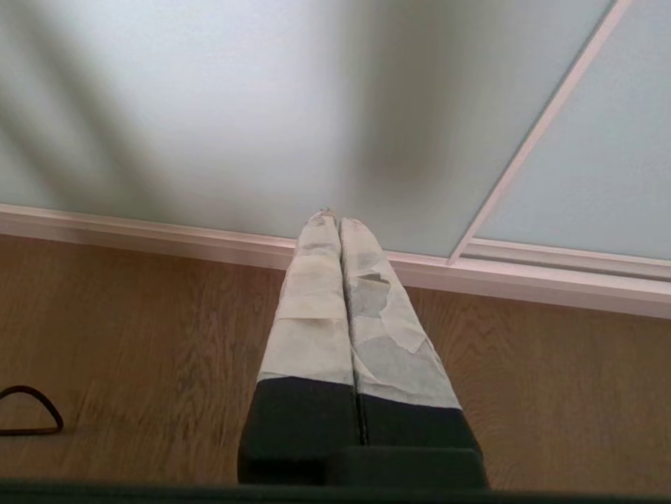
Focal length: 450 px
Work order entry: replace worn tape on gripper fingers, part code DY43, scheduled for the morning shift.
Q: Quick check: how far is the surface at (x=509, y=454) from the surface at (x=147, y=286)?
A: approx. 63.0 centimetres
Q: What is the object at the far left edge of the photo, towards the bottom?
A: It is a dark, thin, curved loop resembling a cord or a handle.
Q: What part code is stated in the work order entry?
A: DY43
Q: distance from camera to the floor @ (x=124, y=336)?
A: approx. 69.4 centimetres
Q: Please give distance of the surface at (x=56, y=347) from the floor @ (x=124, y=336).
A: approx. 10.6 centimetres
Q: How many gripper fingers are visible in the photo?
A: Two
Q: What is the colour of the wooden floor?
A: Brown
